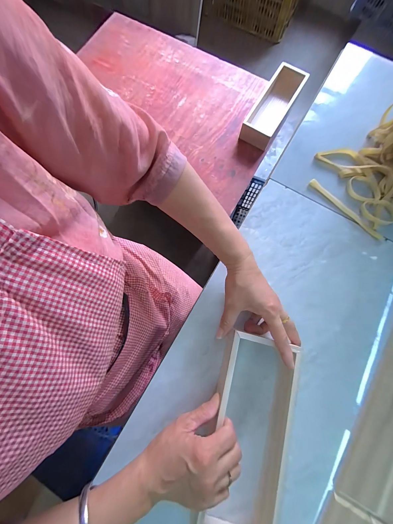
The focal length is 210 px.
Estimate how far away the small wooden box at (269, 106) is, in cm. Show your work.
Edge pixels: (295, 67), (250, 145)
True size ≈ 30.6 cm
Size in the image = √((295 - 250)² + (145 - 67)²) = 90 px
Distance from the camera = focal length × true size / size in the image = 210 × 30.6 / 90 = 71.4 cm
